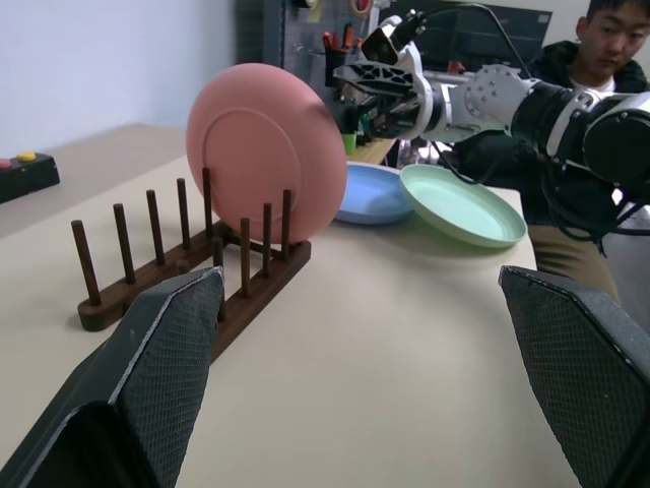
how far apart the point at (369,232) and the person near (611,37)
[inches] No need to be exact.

Approx. 33in

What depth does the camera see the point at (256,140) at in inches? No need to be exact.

Approx. 15in

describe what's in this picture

A pink plate stands in a dark peg rack on a pale table, with a blue plate and a green plate behind it, a robot arm reaching in from the right, a person in the background and black gripper fingers in the foreground.

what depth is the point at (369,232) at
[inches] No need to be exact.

Approx. 21in

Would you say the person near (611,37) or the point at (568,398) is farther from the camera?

The person near (611,37)

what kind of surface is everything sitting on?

A plain, pale off-white tabletop.

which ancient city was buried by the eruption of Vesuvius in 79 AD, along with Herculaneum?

Pompeii was buried in that eruption.

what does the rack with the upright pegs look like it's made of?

It looks like dark brown wood.

